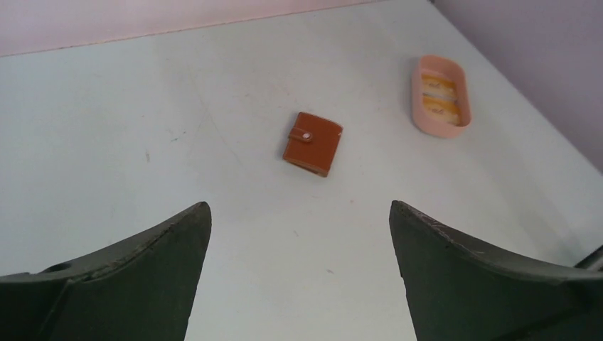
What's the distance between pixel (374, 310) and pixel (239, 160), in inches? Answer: My estimate is 11.5 in.
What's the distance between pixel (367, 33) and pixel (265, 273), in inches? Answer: My estimate is 22.7 in.
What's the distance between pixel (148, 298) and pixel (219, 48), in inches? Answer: My estimate is 23.2 in.
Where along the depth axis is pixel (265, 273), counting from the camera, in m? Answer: Close to 0.407 m.
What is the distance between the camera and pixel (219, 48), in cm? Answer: Roughly 59.5 cm from the viewpoint.
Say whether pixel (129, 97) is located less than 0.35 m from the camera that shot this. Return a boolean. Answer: false
